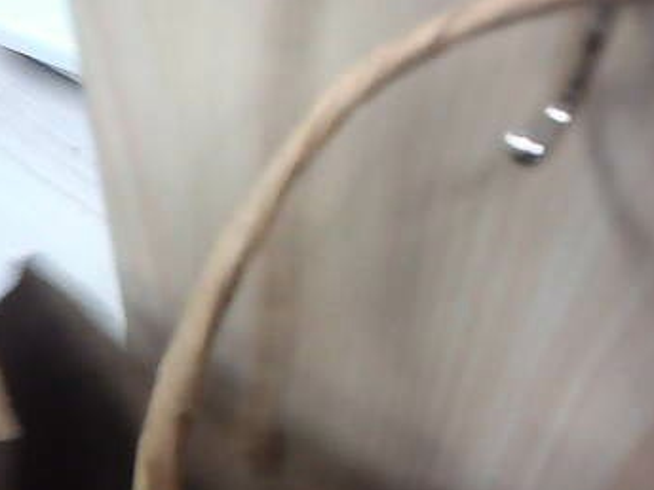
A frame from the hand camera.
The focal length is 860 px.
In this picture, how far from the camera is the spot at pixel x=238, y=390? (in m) approximately 0.195m
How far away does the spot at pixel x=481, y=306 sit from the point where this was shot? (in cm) approximately 13.6cm
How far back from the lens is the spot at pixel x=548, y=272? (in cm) approximately 12.4cm
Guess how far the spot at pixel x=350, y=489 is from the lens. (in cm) approximately 19.7cm
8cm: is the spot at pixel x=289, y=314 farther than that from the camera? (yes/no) yes
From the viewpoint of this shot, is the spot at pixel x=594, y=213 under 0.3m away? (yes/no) yes
